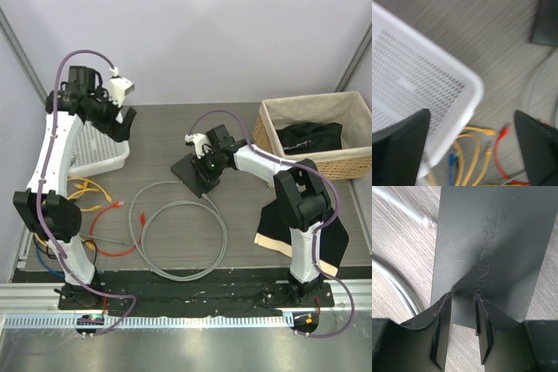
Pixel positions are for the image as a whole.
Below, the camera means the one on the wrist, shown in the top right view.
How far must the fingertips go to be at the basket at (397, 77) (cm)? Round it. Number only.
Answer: 33
